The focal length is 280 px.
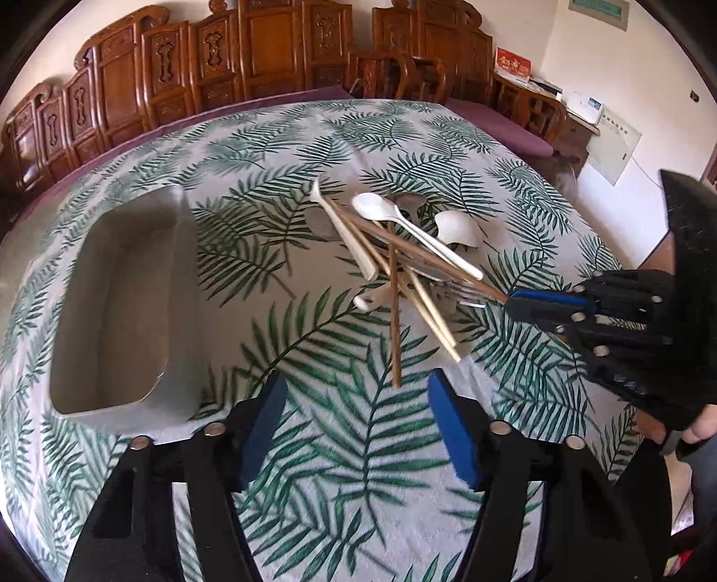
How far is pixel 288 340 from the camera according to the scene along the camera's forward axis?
0.19 meters

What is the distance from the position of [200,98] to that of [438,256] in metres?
1.22

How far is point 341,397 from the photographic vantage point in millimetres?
169

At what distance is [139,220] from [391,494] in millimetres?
327

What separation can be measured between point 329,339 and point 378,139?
0.35m

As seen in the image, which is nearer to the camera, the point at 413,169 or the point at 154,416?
the point at 154,416

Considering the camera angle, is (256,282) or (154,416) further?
(256,282)

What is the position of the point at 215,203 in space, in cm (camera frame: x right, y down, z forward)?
(-16.1, -11.4, 26.7)

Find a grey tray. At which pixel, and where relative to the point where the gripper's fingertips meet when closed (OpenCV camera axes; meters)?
(120, 304), offset (-0.221, -0.035, 0.056)

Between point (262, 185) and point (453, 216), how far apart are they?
8.53 inches

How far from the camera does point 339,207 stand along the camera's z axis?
10.14 inches

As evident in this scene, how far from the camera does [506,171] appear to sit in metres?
0.38

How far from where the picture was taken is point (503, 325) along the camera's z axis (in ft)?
0.68

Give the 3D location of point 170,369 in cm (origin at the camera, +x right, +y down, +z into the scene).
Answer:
(-9.9, 3.4, 11.8)

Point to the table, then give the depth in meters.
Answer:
(340, 456), 0.148 meters

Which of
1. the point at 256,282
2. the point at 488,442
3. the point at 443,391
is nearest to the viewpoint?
the point at 488,442

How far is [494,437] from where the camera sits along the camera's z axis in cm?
6.8

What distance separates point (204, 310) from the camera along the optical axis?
195 mm

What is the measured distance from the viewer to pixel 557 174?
1.17 m
